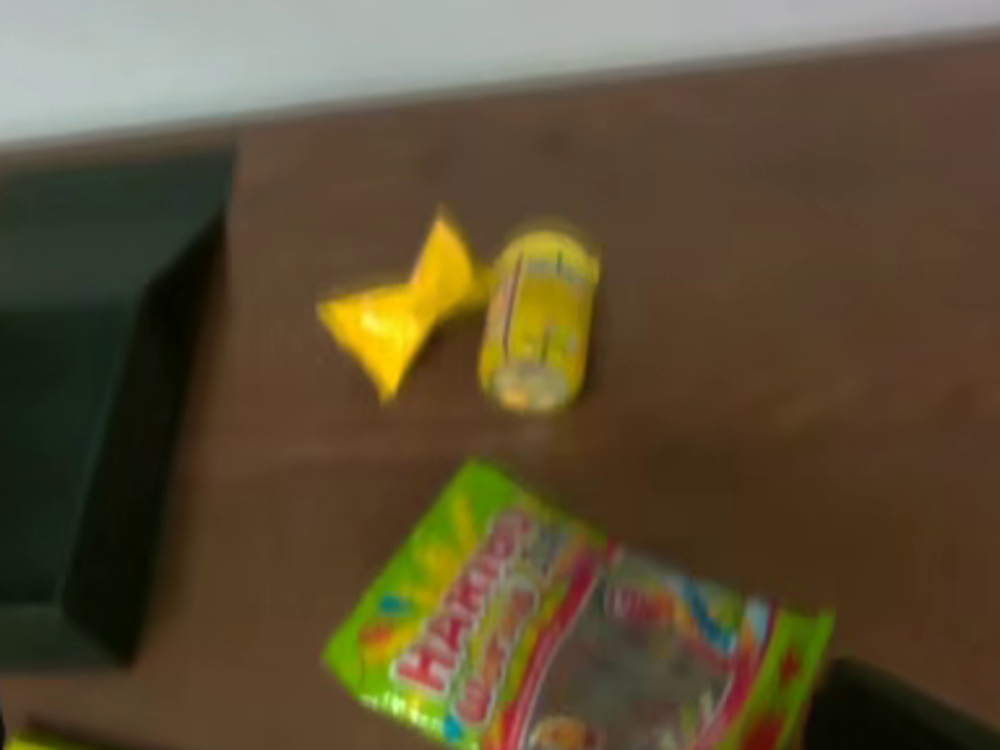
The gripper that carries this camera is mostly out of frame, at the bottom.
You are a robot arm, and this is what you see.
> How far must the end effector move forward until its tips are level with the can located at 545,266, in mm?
374 millimetres
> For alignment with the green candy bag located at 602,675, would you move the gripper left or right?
right
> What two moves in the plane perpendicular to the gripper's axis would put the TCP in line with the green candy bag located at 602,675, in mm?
85 millimetres to the right, 167 millimetres down
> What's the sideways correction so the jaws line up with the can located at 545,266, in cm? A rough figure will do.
8 centimetres to the right
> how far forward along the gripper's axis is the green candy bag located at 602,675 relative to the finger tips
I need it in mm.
197 millimetres
